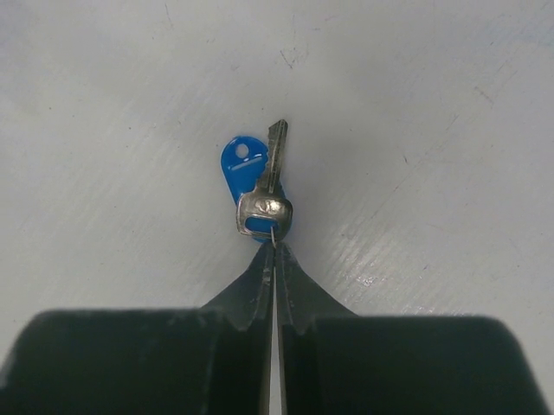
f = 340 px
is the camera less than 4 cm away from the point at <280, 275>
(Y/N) N
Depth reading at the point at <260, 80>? 14.8 cm
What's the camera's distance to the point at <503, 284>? 14.9 cm
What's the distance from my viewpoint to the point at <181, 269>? 15.4 cm
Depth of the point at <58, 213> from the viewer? 15.5 cm
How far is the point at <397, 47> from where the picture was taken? 14.5 cm
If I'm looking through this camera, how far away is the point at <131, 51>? 15.0 cm
